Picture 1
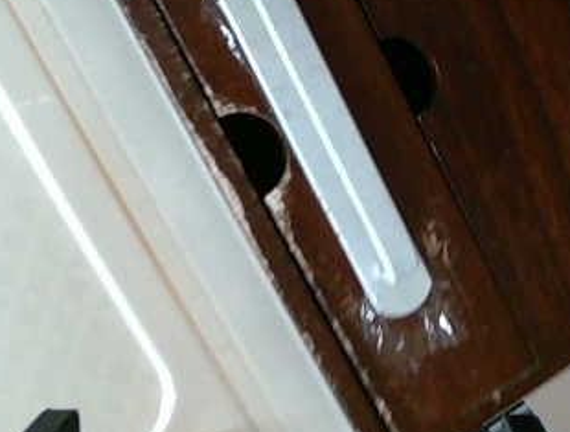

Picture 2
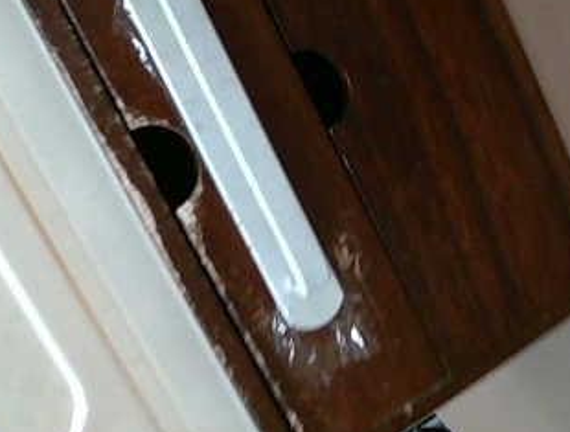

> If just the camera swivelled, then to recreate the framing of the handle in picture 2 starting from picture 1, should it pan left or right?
right
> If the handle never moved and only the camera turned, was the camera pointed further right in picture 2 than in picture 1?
yes
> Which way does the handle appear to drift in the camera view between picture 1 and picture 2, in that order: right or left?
left
